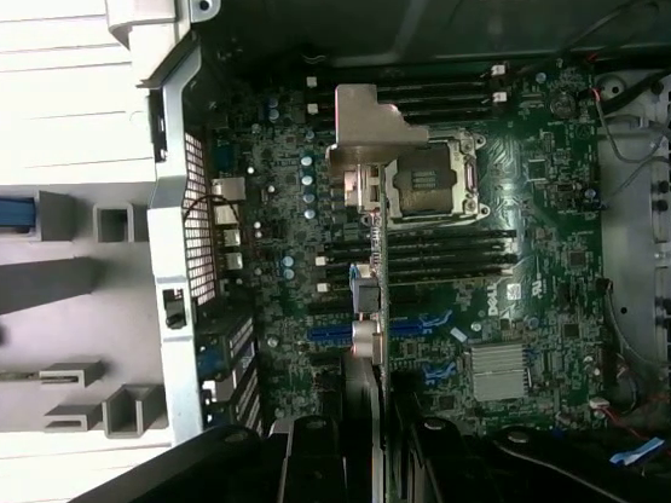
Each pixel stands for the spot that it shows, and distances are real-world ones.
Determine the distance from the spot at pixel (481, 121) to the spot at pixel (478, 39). 6.4 cm
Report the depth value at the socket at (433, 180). 37.5 cm
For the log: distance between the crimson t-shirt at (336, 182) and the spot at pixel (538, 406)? I don't see a crimson t-shirt.
